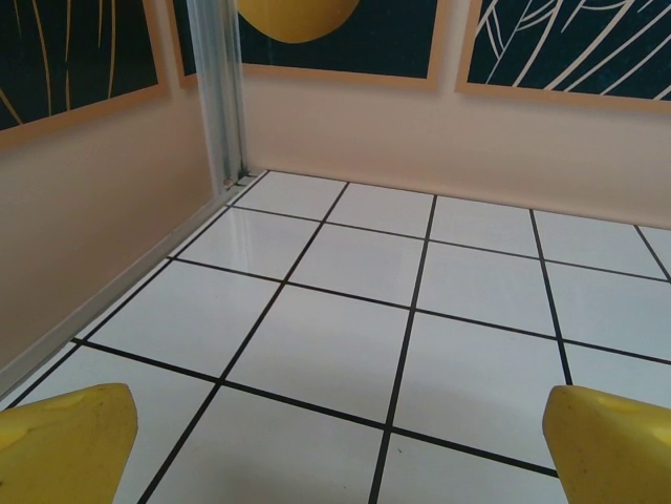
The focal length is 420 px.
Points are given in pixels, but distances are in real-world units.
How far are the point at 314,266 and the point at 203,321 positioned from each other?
100 millimetres

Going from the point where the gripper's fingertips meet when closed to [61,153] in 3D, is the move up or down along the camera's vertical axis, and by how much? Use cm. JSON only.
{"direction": "up", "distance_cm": 11.1}

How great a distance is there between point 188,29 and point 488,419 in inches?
17.98

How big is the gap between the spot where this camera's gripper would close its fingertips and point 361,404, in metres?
0.147

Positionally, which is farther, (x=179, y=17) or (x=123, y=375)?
(x=179, y=17)

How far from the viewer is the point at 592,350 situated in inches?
10.65

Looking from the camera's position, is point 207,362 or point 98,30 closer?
point 207,362

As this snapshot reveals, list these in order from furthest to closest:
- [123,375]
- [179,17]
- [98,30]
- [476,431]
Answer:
[179,17] > [98,30] > [123,375] > [476,431]

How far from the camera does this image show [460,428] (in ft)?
0.721

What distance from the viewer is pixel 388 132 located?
479 mm

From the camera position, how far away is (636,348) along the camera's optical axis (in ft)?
0.897

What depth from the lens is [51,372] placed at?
243 millimetres

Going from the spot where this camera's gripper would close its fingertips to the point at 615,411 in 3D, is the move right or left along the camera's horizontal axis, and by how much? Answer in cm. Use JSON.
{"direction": "right", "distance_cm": 5.1}

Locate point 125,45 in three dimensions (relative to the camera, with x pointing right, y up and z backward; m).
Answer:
(-0.182, 0.183, -0.360)

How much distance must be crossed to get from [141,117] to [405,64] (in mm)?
272

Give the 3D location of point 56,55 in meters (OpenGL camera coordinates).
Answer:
(-0.204, 0.146, -0.302)

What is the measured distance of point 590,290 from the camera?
32.4 cm

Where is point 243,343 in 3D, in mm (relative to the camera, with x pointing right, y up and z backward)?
(-58, -58, -269)

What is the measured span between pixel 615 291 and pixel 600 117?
19.3cm

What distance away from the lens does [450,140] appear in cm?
46.3

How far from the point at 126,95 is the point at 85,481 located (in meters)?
0.374

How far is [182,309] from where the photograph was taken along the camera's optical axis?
0.960 ft

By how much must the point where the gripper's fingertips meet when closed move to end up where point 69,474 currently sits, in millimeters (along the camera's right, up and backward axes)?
(-49, -5, 20)

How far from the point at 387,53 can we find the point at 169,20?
0.728ft

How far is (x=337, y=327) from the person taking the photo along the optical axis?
0.928 ft

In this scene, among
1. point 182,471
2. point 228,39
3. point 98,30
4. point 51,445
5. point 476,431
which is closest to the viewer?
point 51,445
